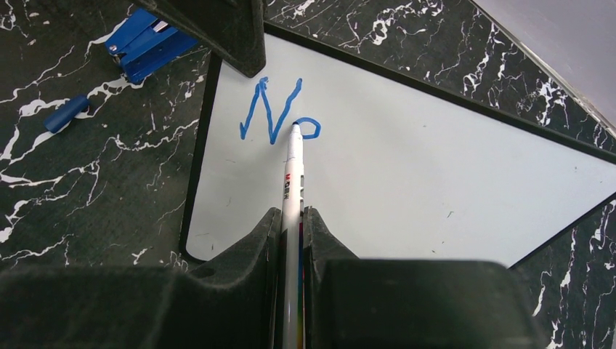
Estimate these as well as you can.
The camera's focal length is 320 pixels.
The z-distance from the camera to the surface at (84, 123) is 286 mm.
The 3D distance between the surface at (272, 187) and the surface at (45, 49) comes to 260 mm.
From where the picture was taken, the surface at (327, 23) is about 399 mm away.
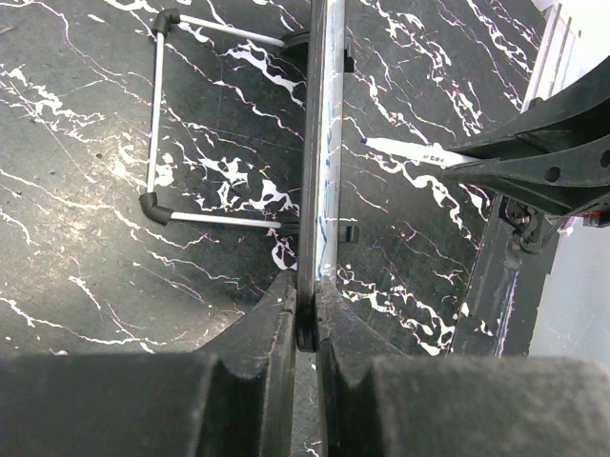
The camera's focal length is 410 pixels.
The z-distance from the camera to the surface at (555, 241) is 533 mm.
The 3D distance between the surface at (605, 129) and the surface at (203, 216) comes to 252 mm.
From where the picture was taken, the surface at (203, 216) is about 305 mm away.
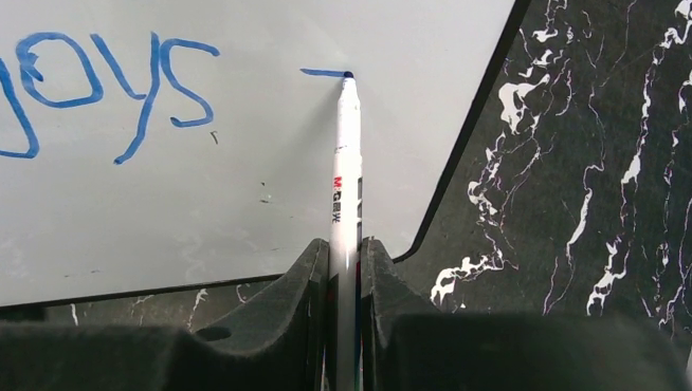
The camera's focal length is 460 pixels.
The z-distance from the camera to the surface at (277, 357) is 62 mm.
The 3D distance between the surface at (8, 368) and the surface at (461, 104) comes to 175 mm.
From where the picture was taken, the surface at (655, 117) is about 377 mm away.
